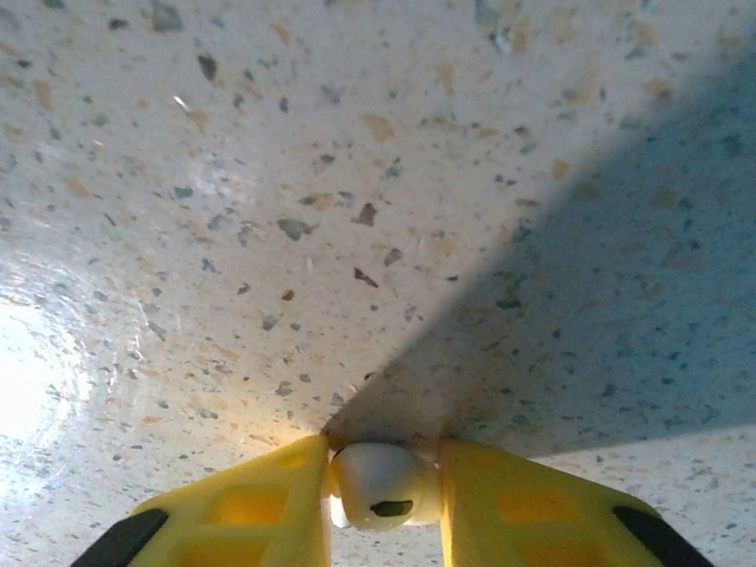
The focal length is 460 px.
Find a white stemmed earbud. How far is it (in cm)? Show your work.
Position in the image: (390, 487)
Edge pixels: (385, 444), (385, 528)
Span in pixels = 528 - 444 = 84 px
Physical span: about 1.5 cm
Distance from the camera = focal length * physical span / span in pixels = 460 * 1.5 / 84 = 8.2 cm
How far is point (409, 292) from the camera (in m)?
0.07
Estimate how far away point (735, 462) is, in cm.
8.5
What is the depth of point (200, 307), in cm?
7.2
